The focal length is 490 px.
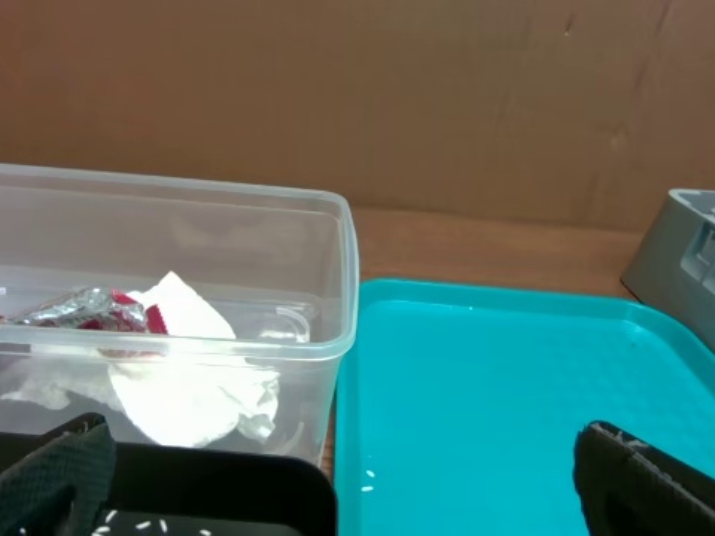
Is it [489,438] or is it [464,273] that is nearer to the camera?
[489,438]

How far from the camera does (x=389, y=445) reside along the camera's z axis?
0.297 m

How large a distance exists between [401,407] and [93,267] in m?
0.271

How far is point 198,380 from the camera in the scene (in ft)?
0.900

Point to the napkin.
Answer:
(191, 365)

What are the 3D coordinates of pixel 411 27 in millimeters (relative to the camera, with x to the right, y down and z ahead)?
(58, -259, 521)

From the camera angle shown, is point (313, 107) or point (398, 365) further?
point (313, 107)

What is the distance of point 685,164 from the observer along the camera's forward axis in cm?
60.3

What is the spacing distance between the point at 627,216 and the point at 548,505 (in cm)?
48.5

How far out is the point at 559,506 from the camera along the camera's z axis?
27.3 cm

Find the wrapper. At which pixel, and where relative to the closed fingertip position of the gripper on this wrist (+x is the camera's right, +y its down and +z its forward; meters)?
(93, 310), offset (-0.142, -0.011, 0.165)

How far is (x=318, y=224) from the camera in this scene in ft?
1.204

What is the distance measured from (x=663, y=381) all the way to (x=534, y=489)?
0.562 ft

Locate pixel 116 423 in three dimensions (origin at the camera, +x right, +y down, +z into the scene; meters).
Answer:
(-0.136, 0.088, 0.269)

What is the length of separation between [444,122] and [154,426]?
458mm

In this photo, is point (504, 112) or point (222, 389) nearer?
point (222, 389)

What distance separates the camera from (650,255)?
0.487 m

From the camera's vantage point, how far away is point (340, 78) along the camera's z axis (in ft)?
1.793

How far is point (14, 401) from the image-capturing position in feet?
0.820
